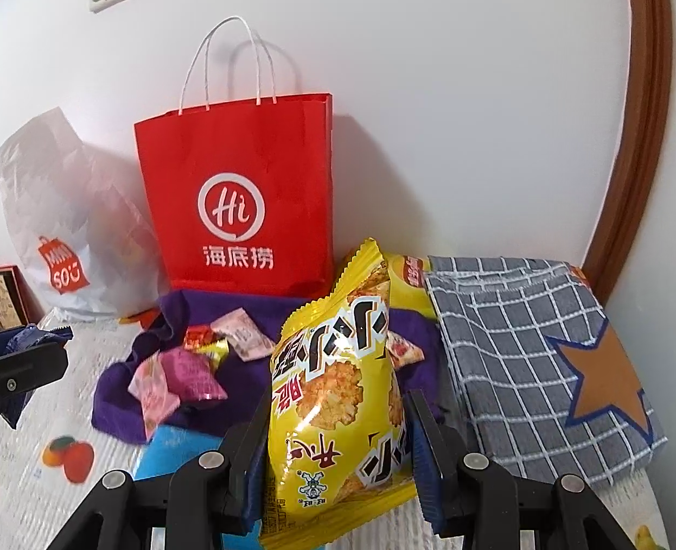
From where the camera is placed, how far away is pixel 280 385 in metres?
0.090

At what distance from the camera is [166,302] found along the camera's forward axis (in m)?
0.397

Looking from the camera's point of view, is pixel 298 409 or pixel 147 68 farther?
pixel 147 68

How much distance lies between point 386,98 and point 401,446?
16.37 inches

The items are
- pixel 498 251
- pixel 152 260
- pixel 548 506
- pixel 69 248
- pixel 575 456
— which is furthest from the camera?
pixel 498 251

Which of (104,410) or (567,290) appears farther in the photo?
(567,290)

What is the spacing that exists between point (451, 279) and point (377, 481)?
1.221 feet

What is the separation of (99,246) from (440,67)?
492 millimetres

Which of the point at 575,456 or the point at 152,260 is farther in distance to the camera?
the point at 152,260

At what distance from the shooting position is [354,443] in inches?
3.01

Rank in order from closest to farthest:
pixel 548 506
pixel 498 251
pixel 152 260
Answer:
pixel 548 506 < pixel 152 260 < pixel 498 251

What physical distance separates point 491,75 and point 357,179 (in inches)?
9.57

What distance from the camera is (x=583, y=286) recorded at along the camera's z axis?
14.99 inches

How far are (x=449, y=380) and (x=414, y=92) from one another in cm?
36.0

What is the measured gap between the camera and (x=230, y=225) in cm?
37.2

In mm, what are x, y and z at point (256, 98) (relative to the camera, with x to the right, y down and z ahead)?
(-106, -237, 391)

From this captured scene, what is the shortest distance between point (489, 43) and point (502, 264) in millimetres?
314

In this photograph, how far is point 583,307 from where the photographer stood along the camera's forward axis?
360 mm

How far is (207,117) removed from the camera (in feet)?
0.994

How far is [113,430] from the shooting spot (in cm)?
25.7

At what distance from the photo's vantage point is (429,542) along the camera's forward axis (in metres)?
0.196

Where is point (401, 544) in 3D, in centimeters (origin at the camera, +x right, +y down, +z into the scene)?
(5.0, 20.9, 19.6)

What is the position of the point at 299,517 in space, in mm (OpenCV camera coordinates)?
(-11, 64, 71)
